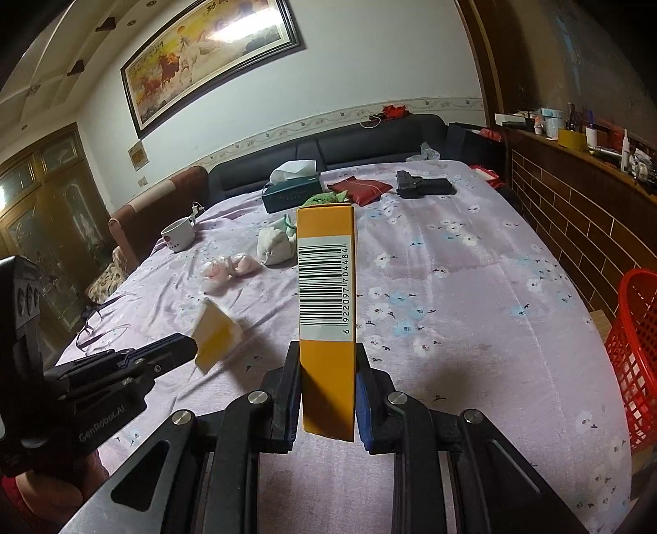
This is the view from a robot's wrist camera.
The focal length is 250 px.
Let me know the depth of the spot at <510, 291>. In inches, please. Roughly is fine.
8 in
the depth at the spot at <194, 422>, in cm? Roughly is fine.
6 cm
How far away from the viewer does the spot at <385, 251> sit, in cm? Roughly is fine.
33 cm
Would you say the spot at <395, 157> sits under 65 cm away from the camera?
No
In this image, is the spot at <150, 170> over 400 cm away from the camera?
No
